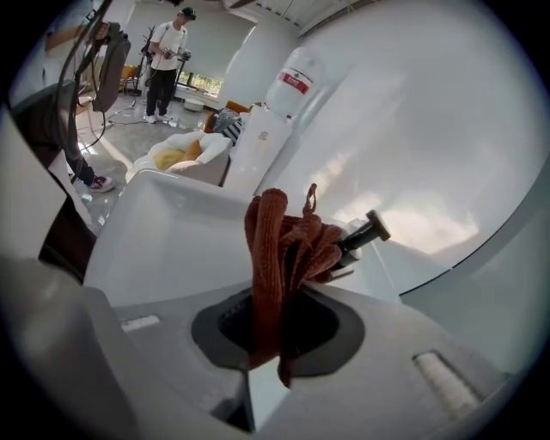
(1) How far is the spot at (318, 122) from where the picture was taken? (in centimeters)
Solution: 64.5 cm from the camera.
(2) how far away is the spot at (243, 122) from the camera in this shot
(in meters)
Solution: Around 1.180 m.
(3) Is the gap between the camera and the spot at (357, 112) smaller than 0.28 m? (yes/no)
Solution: no
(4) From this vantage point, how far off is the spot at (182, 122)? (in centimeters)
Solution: Roughly 235.9 cm from the viewpoint.
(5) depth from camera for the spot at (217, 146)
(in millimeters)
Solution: About 851 mm from the camera.
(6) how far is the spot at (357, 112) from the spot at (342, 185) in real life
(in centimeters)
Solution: Close to 36.2 cm.
